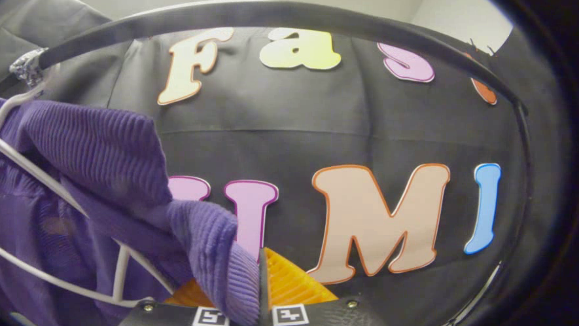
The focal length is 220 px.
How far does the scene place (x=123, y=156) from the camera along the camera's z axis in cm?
8.4

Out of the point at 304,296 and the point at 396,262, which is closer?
the point at 304,296

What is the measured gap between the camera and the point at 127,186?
0.287 ft

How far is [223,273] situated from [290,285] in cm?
3.9

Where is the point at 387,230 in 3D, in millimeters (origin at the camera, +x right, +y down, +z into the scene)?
(226, 165, 407)

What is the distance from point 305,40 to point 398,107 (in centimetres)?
35.4

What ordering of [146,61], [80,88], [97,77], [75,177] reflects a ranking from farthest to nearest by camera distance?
[146,61]
[97,77]
[80,88]
[75,177]

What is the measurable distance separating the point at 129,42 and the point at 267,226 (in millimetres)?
1012

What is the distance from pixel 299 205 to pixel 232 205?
156 millimetres

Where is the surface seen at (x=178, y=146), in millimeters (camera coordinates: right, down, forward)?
(-300, -50, 506)

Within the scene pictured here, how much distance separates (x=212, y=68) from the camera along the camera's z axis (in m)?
0.547

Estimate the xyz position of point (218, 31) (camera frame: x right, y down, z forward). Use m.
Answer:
(-0.229, -0.553, 0.586)

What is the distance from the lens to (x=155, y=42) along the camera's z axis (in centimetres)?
62.4

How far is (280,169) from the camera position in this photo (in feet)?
1.519

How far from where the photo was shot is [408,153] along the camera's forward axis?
0.447 metres

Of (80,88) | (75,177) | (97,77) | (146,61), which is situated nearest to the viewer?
(75,177)

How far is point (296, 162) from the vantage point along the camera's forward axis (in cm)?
46.2

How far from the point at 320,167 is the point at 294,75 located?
28.8 centimetres

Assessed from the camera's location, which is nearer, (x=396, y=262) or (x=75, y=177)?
(x=75, y=177)

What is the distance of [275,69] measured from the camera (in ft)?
1.732

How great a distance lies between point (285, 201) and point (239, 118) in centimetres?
25.7

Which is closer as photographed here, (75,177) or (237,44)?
(75,177)

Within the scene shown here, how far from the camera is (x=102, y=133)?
2.96 inches
